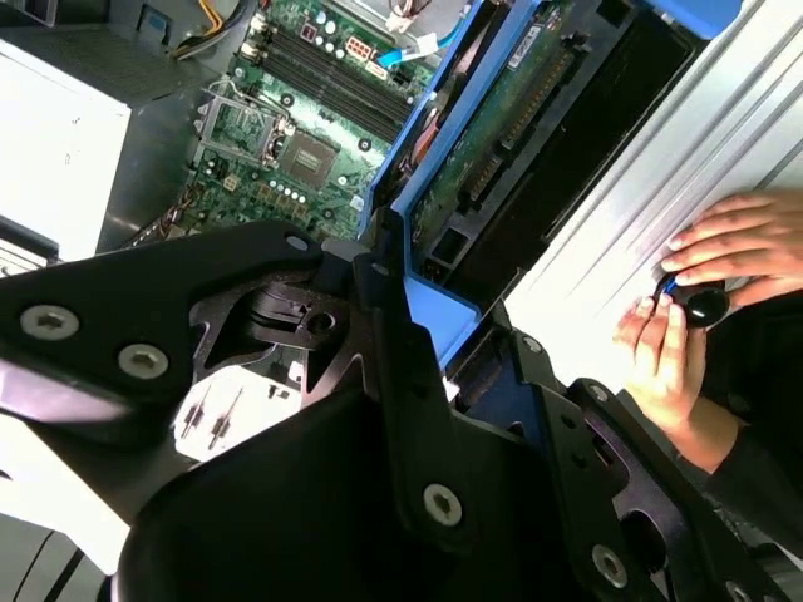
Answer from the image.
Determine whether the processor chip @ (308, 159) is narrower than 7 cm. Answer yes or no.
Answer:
yes
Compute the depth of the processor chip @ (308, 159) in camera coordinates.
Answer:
44.4 cm
